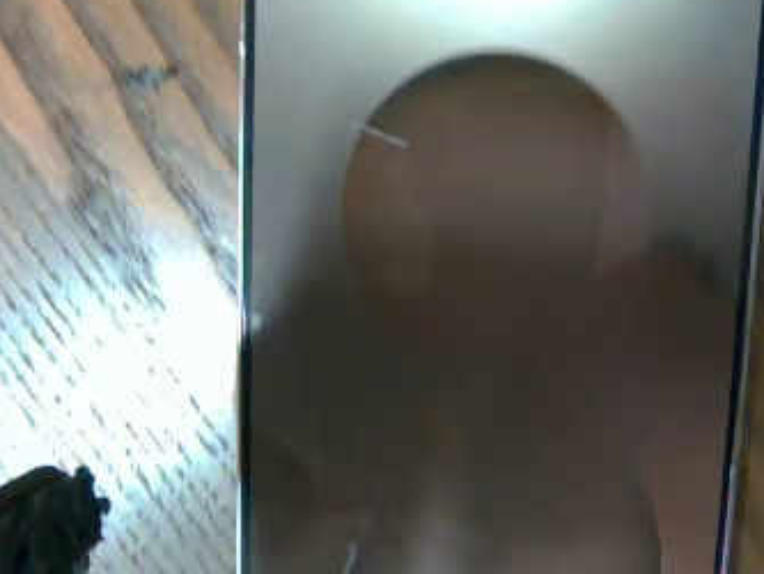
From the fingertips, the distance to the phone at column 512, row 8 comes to 7.2 cm.
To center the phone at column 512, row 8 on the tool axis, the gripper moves 1.1 cm to the right and 5.6 cm up.
